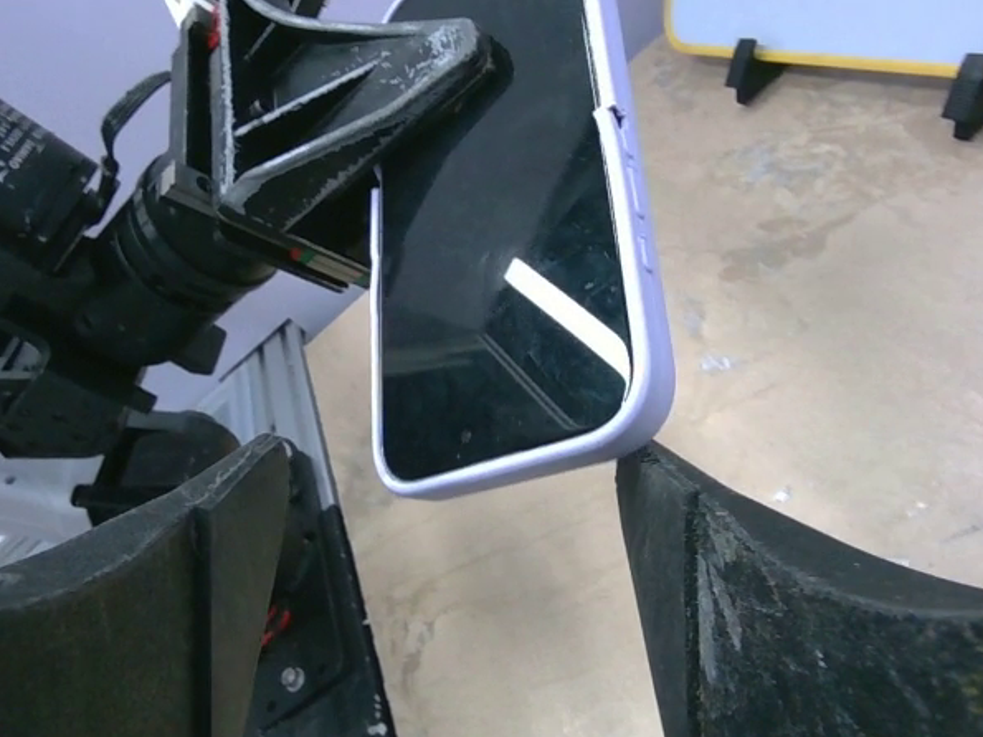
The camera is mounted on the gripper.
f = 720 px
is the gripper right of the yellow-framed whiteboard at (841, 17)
No

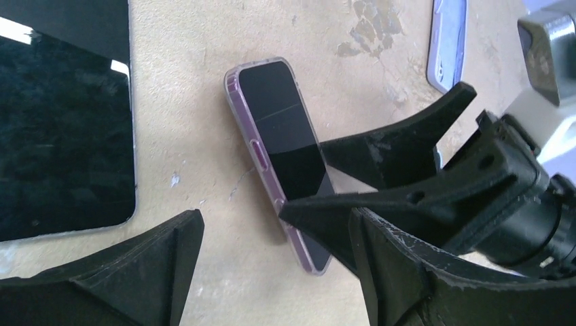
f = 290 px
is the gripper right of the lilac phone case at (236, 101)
Yes

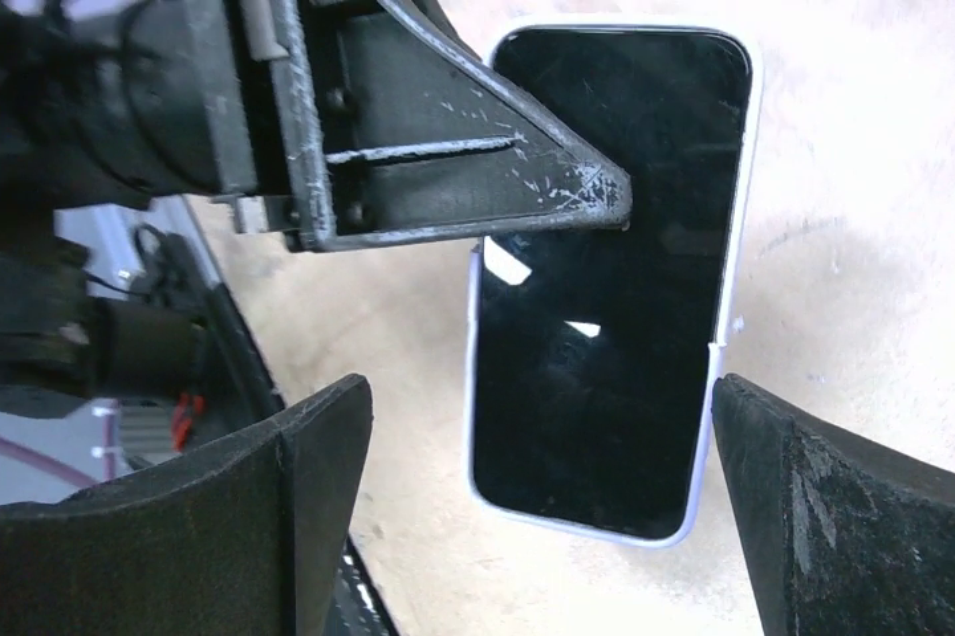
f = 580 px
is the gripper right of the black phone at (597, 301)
No

